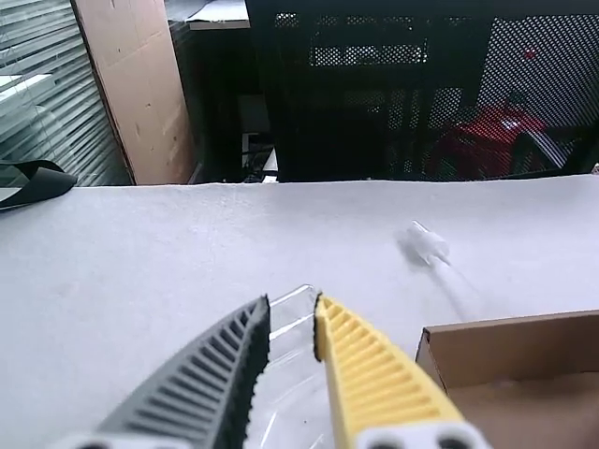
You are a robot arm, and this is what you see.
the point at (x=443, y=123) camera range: 54.8 cm
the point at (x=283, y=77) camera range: 50.7 cm
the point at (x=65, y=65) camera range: 77.4 cm
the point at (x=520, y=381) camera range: 25.4 cm
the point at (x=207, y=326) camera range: 29.8 cm
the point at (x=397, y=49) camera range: 47.7 cm
